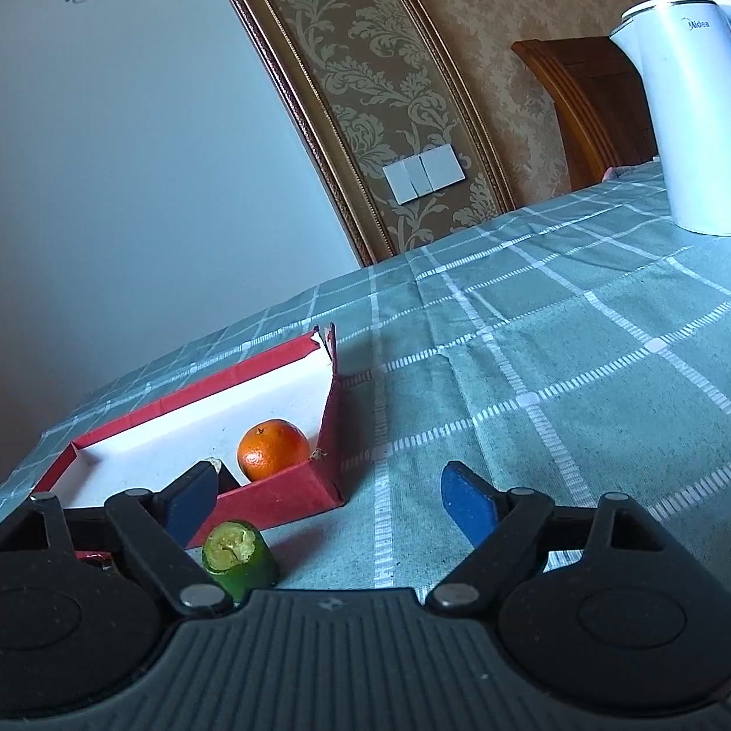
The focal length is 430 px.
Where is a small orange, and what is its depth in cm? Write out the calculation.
Location: (275, 445)
Edge pixels: (238, 462), (302, 433)
Size in pixels = √((302 - 238)² + (462 - 433)²) = 70 px
Physical size ≈ 4.1 cm
Distance from the camera = focal length · physical size / size in pixels = 430 · 4.1 / 70 = 25.2 cm
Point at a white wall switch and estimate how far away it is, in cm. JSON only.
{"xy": [442, 166], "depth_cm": 85.2}
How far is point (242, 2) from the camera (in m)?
0.663
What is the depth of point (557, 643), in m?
0.042
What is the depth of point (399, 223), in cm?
88.1
